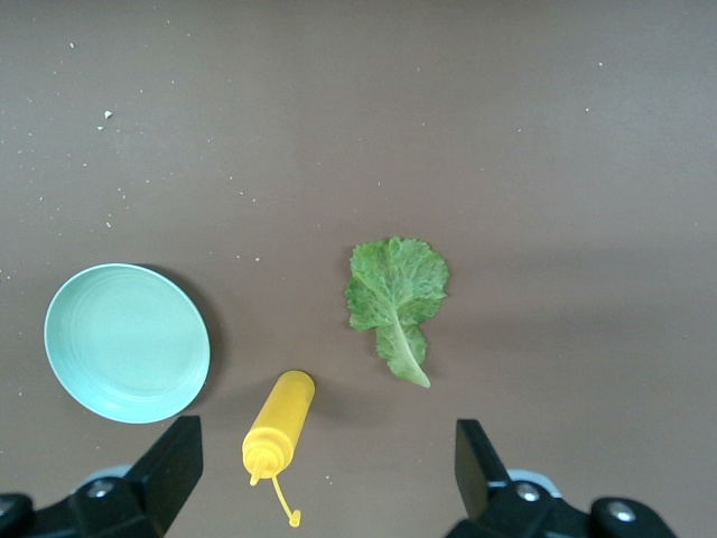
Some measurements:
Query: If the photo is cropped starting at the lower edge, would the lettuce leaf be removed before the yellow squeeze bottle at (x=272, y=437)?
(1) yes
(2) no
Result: 2
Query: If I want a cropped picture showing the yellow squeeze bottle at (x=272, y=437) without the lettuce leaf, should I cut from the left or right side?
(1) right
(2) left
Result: 1
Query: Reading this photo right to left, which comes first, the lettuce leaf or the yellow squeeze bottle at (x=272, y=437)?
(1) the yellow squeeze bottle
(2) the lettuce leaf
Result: 2
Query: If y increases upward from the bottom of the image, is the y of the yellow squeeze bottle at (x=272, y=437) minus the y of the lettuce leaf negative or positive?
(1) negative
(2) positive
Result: 1
